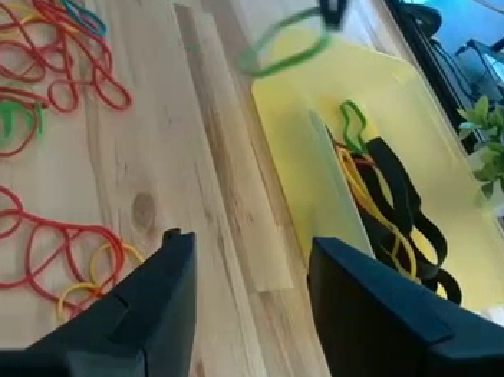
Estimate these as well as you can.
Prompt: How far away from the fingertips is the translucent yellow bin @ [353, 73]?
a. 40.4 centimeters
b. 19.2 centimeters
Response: a

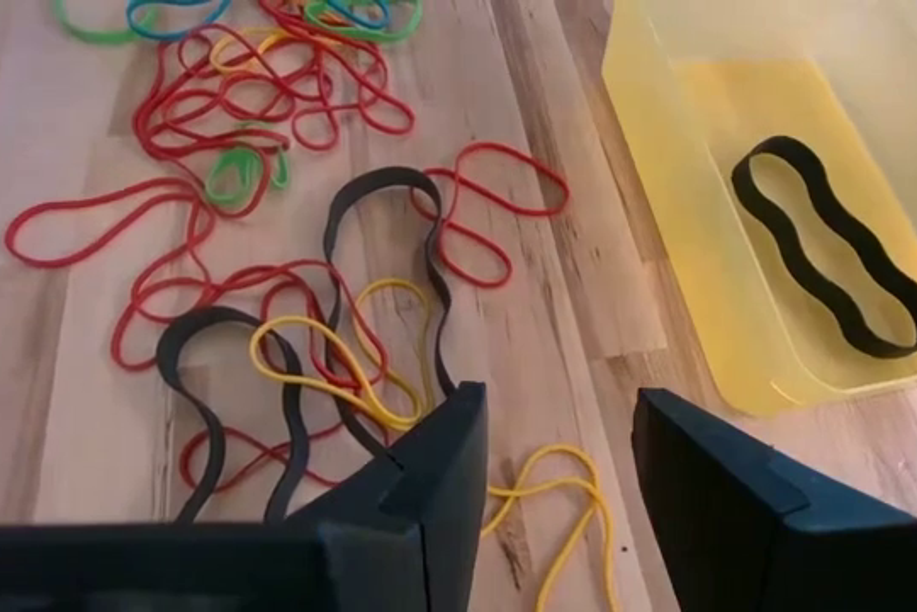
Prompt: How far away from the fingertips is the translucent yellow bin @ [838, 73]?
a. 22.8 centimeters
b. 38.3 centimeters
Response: b

